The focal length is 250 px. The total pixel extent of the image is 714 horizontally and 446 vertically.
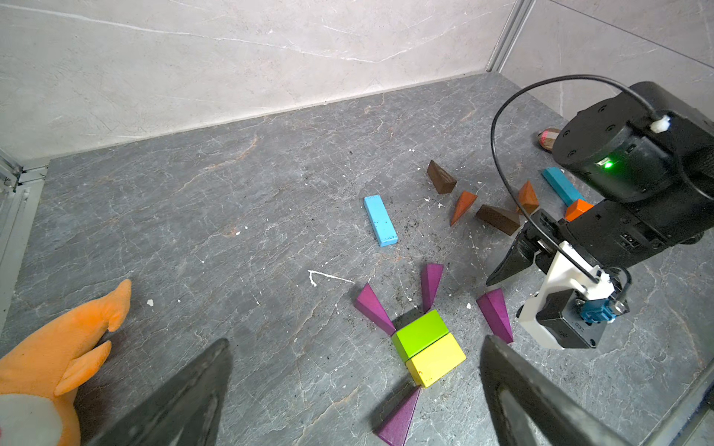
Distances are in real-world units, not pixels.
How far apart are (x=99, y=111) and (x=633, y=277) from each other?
3.082 feet

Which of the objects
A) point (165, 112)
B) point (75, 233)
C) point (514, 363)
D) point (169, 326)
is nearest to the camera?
point (514, 363)

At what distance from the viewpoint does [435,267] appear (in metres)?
0.34

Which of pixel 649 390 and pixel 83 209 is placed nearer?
pixel 649 390

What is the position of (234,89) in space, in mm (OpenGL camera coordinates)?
(-253, 241, -516)

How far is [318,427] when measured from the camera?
26.2 centimetres

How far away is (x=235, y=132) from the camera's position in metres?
0.51

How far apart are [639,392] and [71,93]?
35.91 inches

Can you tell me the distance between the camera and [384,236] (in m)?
0.39

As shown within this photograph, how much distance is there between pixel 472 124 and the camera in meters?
0.61

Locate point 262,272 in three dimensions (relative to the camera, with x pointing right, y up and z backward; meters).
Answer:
(-0.132, -0.078, -0.350)

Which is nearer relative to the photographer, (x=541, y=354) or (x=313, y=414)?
(x=313, y=414)

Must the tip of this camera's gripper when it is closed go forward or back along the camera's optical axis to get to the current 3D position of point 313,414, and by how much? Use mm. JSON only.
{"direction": "forward", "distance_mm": 172}

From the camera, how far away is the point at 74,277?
0.33 metres

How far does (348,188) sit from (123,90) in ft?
1.40

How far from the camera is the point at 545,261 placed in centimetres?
25.5

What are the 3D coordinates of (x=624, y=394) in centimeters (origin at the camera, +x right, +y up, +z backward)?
(32.8, -20.8, -30.3)

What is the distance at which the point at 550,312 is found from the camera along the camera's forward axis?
0.20 m

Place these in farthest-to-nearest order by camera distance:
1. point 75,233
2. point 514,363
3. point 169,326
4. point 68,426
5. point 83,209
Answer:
point 83,209 → point 75,233 → point 169,326 → point 68,426 → point 514,363

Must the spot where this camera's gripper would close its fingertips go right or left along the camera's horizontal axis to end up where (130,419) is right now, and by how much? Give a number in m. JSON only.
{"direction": "left", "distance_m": 0.054}

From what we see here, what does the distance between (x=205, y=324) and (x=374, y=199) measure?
0.951 ft

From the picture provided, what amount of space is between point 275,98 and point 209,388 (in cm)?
58.6

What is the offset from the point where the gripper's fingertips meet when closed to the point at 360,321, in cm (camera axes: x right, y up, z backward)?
(0.6, -8.2, -23.0)

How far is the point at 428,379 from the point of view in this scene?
0.27 m

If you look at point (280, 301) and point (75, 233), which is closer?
point (280, 301)

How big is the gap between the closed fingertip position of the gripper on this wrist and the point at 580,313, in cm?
20.7

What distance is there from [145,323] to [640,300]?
0.69 metres
